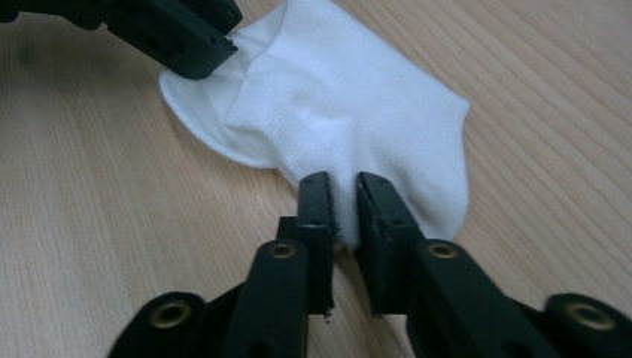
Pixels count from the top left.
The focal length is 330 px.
Which of these two is further from the camera: the sock at pixel (x=351, y=90), the surface at (x=76, y=146)?

The surface at (x=76, y=146).

From where this photo was taken, how far away is the surface at (x=480, y=164)? Round it.

0.12 metres.

I need to know which is nearer the camera, the surface at (x=164, y=152) or the surface at (x=133, y=51).

The surface at (x=164, y=152).

What's the length of the vector from the sock at pixel (x=351, y=90) to the surface at (x=134, y=102)? Round it.

0.10 metres.

What's the distance to the surface at (x=139, y=100) from the camera position? Round it.

0.14 metres.

Tell which is farther away: the surface at (x=134, y=102) or the surface at (x=449, y=196).

The surface at (x=134, y=102).

Tell me how far it is between the surface at (x=449, y=196) and the surface at (x=480, y=164). Round it.

0.05 metres.

